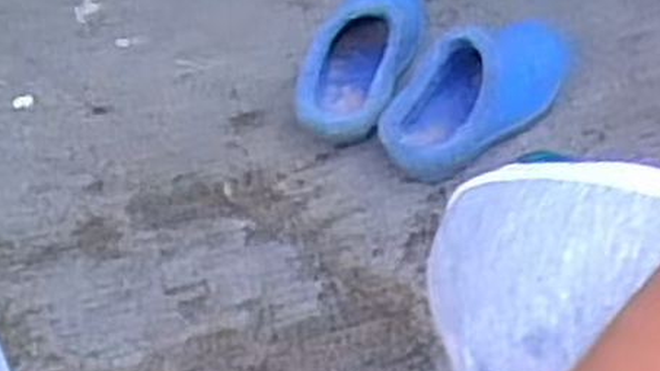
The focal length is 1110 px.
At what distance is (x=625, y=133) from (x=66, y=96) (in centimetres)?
58.6

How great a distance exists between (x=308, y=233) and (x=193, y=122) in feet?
0.65

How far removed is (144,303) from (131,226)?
0.09 meters

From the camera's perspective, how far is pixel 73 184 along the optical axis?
109.0cm

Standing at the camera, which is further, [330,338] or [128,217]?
[128,217]

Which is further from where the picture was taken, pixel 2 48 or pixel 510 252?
pixel 2 48

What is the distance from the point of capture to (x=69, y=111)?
3.840ft

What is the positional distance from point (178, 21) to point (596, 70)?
470 millimetres

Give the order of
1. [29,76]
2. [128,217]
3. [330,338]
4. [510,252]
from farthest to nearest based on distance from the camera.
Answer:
[29,76] > [128,217] > [330,338] > [510,252]

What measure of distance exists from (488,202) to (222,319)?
57.1cm

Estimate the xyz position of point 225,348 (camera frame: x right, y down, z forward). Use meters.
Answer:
(-0.088, 0.137, 0.942)

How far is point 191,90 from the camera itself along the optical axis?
117.6 cm

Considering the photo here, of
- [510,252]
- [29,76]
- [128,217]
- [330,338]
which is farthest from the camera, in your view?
[29,76]

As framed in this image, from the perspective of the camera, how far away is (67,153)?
1124mm

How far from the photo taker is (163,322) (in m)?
0.96

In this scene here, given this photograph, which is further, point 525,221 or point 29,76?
point 29,76

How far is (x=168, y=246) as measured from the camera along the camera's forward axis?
40.20 inches

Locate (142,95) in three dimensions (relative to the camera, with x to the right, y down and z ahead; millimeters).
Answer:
(-199, -96, 1174)

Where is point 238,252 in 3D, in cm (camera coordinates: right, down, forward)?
(-8.4, 6.1, 101.6)

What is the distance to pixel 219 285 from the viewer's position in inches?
38.92

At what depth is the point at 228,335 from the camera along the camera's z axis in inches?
37.49

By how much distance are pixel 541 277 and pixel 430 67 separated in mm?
723

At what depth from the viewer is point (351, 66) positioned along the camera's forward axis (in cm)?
113.6
